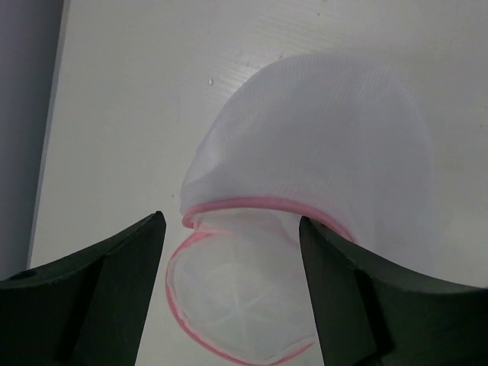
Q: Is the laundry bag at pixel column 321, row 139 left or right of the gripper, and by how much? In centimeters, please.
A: right 7.2
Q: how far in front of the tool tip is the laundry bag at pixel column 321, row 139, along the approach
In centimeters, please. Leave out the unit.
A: 11.4
